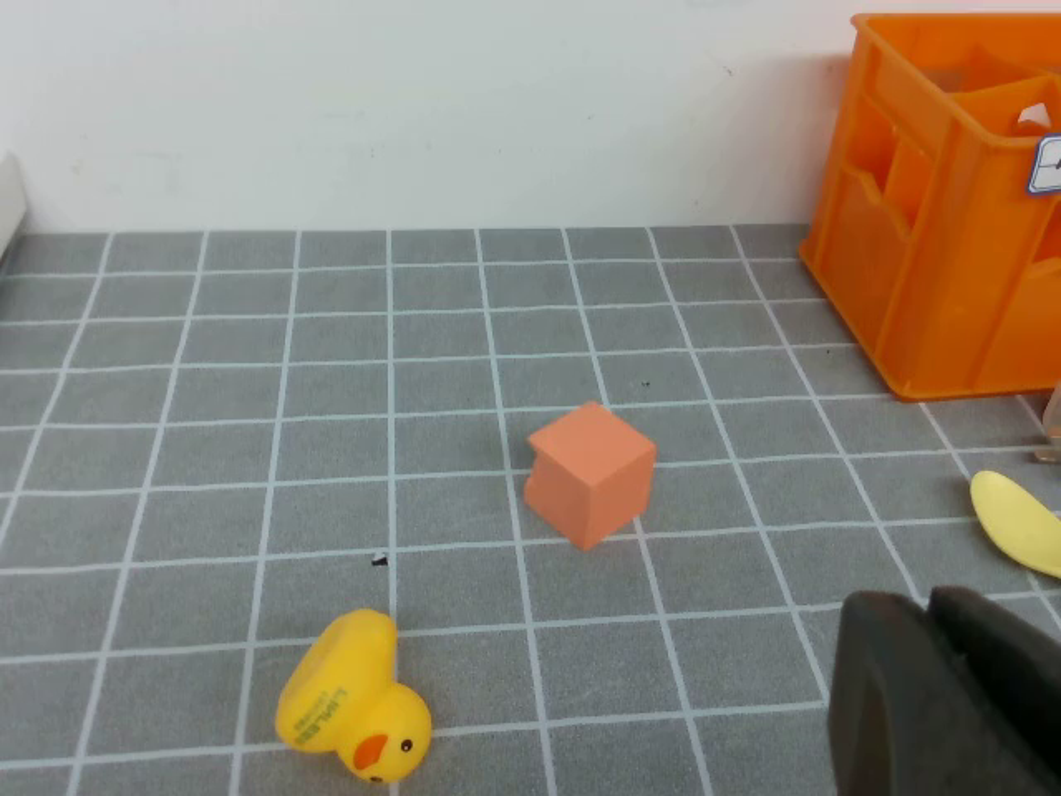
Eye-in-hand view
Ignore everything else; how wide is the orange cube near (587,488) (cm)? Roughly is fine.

5

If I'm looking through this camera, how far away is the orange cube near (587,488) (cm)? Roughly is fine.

37

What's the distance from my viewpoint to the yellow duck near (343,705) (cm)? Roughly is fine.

29

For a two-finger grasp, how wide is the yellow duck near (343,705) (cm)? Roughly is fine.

4

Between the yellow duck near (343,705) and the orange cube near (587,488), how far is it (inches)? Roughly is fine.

5

